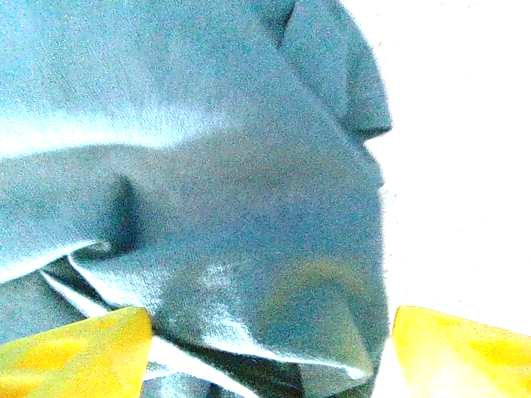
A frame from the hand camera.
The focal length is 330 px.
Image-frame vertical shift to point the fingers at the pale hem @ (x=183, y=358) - Down.
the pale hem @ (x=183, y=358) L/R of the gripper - Left.
